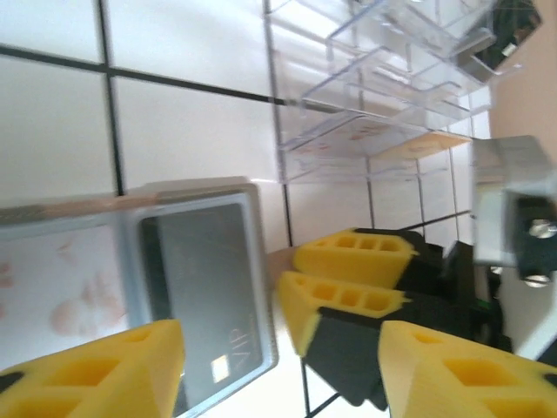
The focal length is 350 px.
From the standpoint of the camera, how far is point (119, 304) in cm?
13.2

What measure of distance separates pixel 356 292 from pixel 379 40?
9.64 inches

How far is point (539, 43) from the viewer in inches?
21.89

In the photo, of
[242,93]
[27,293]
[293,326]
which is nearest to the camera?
[27,293]

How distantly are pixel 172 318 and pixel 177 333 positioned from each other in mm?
63

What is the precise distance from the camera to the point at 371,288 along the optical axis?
0.513 ft

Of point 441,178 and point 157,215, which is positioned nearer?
point 157,215

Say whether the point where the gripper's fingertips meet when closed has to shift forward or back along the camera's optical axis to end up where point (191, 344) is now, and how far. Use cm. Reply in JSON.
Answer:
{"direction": "forward", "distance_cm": 6.0}

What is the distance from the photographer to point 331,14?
258mm

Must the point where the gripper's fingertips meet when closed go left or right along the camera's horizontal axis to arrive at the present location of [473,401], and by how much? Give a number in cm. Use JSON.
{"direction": "right", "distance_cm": 3.1}

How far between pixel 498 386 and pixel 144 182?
0.461 feet

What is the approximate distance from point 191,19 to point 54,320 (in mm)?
150

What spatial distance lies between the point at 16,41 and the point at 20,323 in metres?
0.10

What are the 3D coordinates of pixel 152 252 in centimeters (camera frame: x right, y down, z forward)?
(-5.2, 1.7, 14.3)

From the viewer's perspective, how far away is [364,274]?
0.601ft

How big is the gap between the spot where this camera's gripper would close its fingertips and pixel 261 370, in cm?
10.9

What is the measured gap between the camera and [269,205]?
0.20 m

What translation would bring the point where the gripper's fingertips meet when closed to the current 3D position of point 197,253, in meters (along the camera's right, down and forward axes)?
(-0.038, -0.014, 0.065)

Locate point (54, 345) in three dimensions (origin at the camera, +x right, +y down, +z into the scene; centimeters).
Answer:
(-7.6, 4.6, 11.7)

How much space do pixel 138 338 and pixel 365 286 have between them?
0.351 ft

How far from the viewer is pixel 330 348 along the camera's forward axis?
15.3 centimetres

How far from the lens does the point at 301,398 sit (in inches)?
8.38

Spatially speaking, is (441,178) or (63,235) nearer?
(63,235)

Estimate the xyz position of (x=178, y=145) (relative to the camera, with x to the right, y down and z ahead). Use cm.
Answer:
(-4.7, -3.1, 16.4)

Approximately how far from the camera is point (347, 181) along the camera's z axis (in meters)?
0.26

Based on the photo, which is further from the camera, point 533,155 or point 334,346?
point 334,346

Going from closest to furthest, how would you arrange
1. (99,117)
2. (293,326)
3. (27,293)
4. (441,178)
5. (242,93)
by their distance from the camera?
(27,293) → (99,117) → (293,326) → (242,93) → (441,178)
